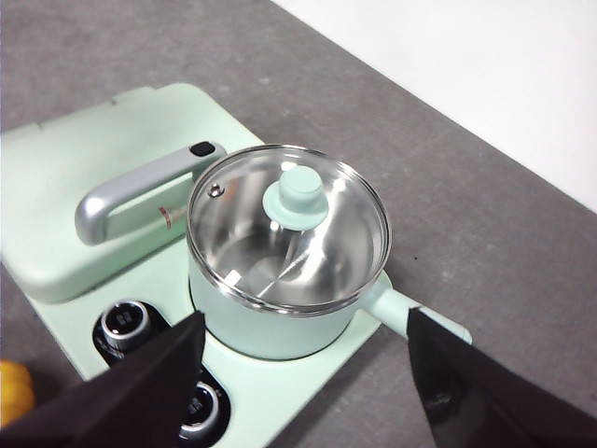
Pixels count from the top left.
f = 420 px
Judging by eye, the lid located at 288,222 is 295 mm from the camera.
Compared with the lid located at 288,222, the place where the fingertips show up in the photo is lower.
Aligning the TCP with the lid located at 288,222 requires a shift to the left.
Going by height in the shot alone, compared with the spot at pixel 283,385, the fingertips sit higher.
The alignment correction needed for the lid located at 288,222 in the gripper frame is 13 mm to the left and 35 mm down.
